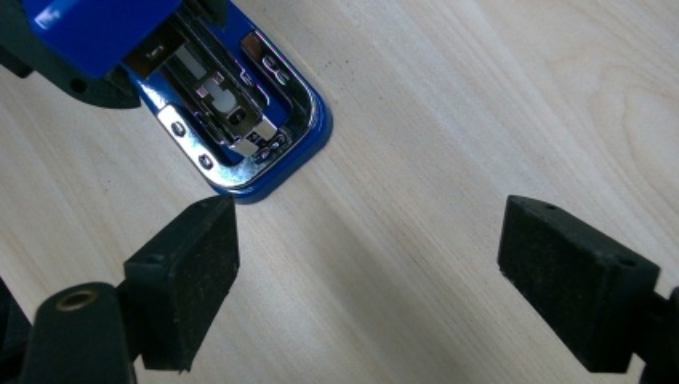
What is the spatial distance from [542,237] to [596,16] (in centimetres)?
12.5

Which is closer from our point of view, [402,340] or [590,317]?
[590,317]

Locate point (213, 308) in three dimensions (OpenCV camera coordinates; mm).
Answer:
(-29, 27, 79)

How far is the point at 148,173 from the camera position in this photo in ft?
0.494

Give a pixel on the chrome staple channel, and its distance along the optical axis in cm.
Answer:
(241, 120), 13.0 cm

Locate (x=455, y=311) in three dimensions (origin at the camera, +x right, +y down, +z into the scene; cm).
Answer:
(4.7, 4.8, 13.9)

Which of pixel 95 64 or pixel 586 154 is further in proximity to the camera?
pixel 586 154

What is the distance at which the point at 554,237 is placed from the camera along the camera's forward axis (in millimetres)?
74

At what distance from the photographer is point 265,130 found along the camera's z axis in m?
0.131

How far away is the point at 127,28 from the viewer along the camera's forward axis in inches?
2.59

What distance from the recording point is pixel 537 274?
0.081 metres

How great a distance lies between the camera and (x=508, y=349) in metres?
0.137

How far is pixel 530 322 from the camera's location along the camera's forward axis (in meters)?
0.138

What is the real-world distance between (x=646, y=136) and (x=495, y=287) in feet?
0.286

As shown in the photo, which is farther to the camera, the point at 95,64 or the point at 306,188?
the point at 306,188

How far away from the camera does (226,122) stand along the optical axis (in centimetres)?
13.1

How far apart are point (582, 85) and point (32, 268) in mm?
247

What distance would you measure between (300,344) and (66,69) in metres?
0.119
